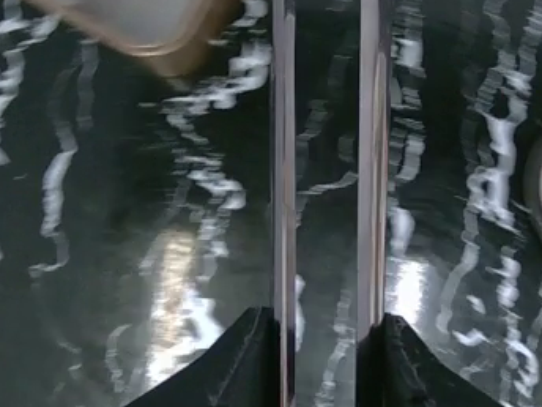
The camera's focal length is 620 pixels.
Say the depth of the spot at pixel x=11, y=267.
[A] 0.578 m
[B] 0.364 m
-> [B]
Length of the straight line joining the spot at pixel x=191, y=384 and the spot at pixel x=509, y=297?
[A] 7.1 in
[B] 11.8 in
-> [B]
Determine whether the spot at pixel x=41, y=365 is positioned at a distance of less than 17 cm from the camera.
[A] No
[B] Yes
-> [A]
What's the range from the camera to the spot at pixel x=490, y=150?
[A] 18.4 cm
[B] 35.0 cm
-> [B]
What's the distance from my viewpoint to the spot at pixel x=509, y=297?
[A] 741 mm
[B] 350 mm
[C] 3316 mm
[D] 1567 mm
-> [B]
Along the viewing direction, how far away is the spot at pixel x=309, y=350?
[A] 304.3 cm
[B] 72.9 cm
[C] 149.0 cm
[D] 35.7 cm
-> [D]
